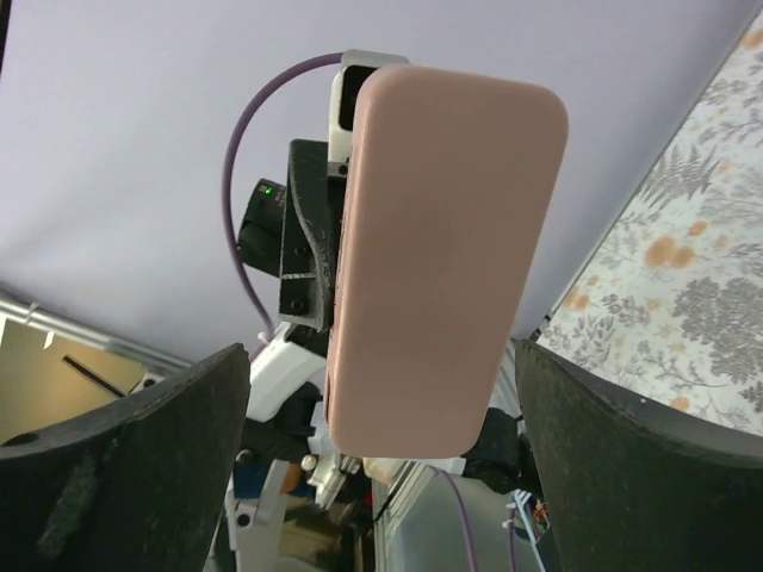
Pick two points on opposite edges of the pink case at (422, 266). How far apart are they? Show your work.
Actual span: about 6.6 cm
Endpoints: (340, 254), (523, 282)
Span in the image = sqrt((523 - 340)^2 + (282 - 254)^2) = 185 px
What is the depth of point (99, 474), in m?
0.069
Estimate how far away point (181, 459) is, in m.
0.096
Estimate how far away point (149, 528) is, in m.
0.083
